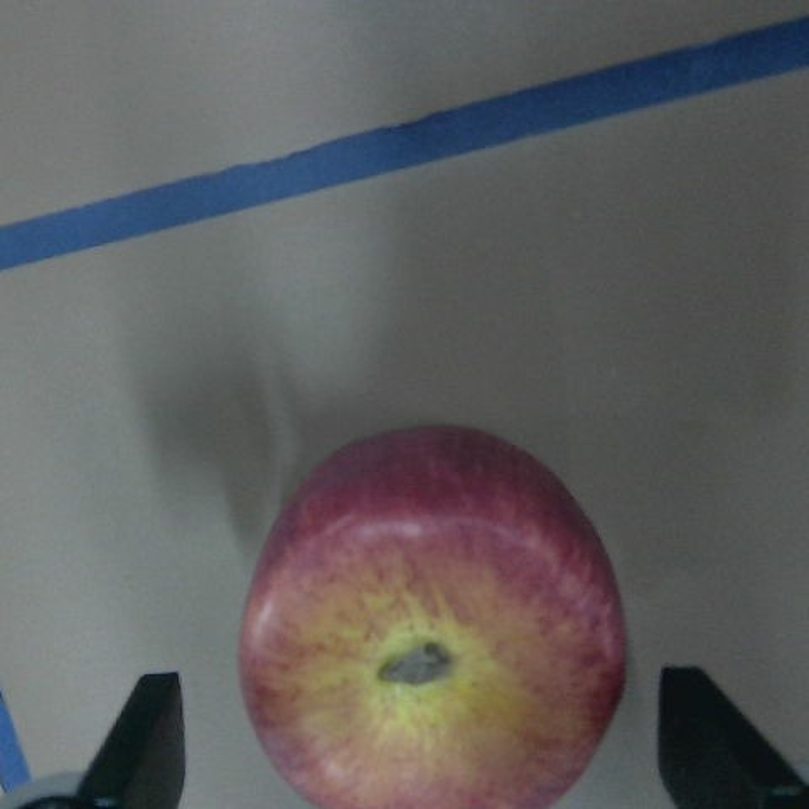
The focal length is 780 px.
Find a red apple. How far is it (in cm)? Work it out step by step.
Location: (430, 653)
Edges: (245, 617), (621, 617)
Size in pixels = 621 − 245 = 376 px
Real size ≈ 6.4 cm
Distance = focal length × real size ÷ size in pixels = 780 × 6.4 ÷ 376 = 13.3 cm
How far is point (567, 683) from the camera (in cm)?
12.8
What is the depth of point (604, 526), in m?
0.184
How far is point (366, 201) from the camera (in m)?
0.172
